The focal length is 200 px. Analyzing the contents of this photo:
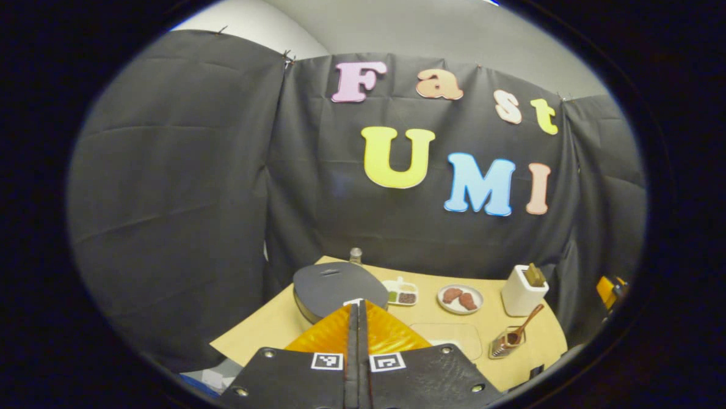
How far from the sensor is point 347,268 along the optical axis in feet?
2.018

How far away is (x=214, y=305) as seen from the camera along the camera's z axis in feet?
2.176

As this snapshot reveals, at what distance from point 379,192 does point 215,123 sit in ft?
3.043

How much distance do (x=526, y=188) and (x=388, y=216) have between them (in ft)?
2.616

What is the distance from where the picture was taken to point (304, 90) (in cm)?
96.9

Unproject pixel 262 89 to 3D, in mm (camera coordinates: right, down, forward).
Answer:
(-584, -777, 849)

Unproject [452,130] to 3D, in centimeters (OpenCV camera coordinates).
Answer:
(44.8, -42.4, 84.3)

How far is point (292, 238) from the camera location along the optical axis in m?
1.108

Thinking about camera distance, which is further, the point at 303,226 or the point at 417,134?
the point at 303,226

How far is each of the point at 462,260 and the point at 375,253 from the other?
48.4 cm

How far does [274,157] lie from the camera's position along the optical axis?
104.3cm

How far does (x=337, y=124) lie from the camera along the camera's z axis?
3.175ft

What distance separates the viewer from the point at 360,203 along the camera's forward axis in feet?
3.307

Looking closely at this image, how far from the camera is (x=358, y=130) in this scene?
958mm

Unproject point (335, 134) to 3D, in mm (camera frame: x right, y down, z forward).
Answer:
(-146, -424, 977)

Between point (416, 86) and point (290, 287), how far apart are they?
1266 mm

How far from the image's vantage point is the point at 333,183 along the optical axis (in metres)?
1.031

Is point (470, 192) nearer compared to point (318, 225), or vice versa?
point (470, 192)

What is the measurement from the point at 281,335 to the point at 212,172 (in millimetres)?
824

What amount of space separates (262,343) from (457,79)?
60.51 inches
